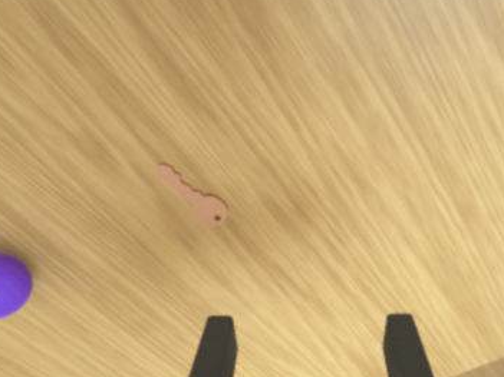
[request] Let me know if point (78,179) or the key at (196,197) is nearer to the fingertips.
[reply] The key at (196,197).
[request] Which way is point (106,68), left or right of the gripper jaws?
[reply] Left.
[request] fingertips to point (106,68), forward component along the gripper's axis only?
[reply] 11 cm.
